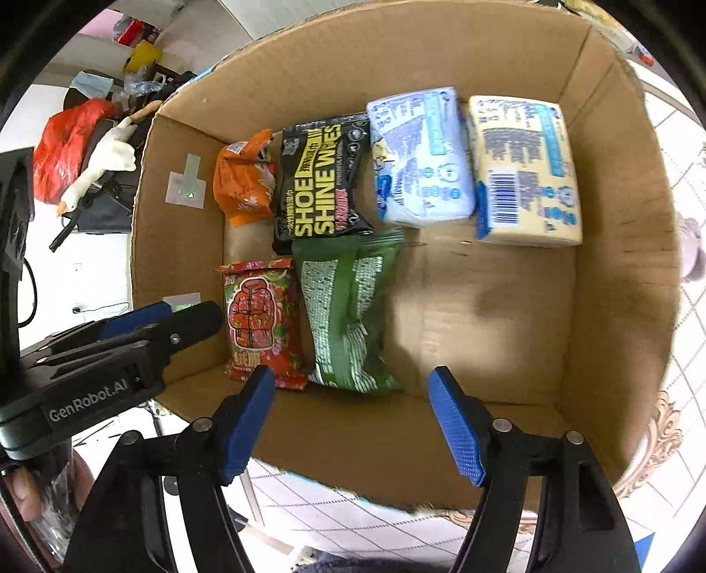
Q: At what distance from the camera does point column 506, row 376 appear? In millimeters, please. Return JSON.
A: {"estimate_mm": 170}
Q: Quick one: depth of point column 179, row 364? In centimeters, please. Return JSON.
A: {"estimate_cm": 20.9}
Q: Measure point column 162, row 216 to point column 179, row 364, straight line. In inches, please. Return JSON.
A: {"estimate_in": 5.3}
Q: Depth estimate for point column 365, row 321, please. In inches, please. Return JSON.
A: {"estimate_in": 6.6}
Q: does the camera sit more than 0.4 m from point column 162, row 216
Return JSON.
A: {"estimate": false}
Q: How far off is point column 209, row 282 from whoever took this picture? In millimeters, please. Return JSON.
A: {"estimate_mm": 244}
